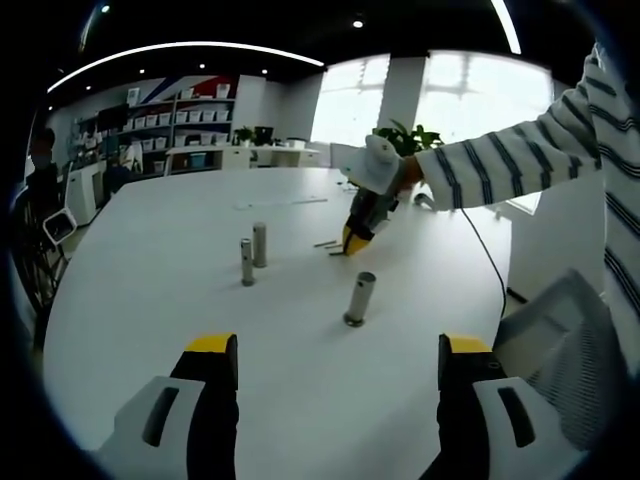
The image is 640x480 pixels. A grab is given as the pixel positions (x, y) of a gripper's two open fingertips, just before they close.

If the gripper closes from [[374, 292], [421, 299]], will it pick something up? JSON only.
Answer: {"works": false, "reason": "misses"}

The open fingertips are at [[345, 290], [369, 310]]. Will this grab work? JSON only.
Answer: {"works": true}

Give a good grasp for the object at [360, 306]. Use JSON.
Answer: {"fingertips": [[342, 293], [378, 304]]}

